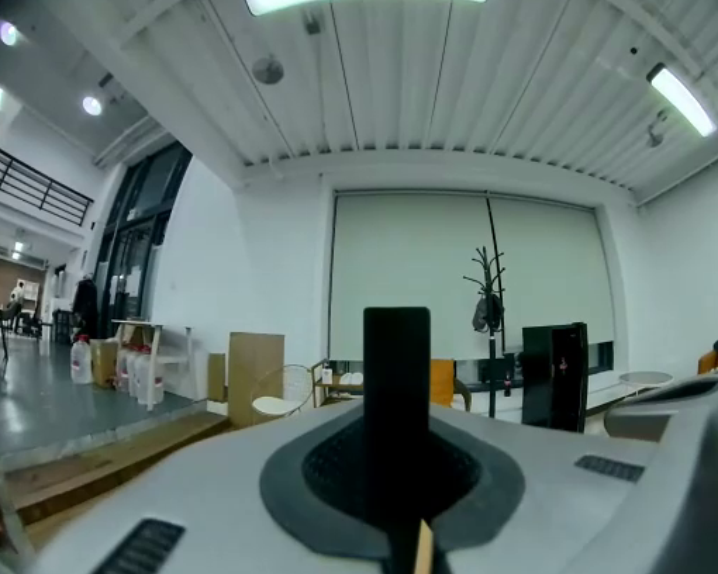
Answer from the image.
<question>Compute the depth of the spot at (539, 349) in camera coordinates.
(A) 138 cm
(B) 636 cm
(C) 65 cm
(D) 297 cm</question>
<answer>(A) 138 cm</answer>
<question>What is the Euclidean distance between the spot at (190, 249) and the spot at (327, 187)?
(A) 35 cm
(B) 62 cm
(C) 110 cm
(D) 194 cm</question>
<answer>(D) 194 cm</answer>
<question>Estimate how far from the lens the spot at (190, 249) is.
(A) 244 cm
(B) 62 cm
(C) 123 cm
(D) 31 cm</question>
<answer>(A) 244 cm</answer>
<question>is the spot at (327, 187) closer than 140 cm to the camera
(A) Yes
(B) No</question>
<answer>(B) No</answer>
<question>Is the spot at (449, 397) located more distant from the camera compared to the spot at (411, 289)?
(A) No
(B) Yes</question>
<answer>(A) No</answer>
